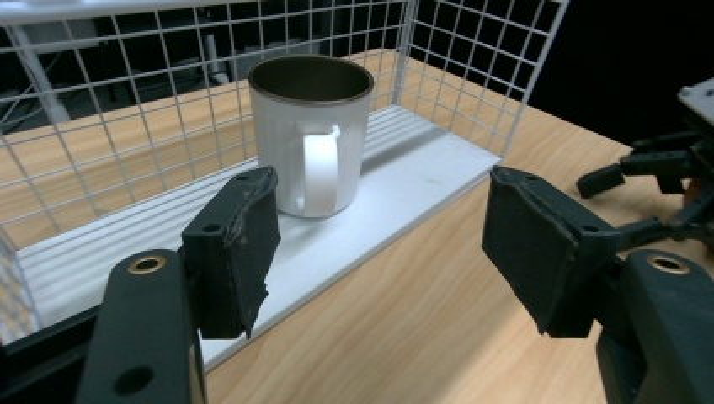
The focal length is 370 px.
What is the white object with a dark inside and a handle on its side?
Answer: A mug.
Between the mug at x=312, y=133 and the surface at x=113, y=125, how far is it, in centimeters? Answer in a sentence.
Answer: A straight line from the surface at x=113, y=125 to the mug at x=312, y=133 would be 29.1 centimeters long.
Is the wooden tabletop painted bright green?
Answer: No, it's light brown wood grain.
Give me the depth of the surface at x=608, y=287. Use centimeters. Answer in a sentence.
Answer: The image puts the surface at x=608, y=287 at a depth of 7.1 centimeters.
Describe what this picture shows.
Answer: A robot gripper's two black fingers are open in front of a white mug standing on a white rack with wire mesh sides, on a wooden table.
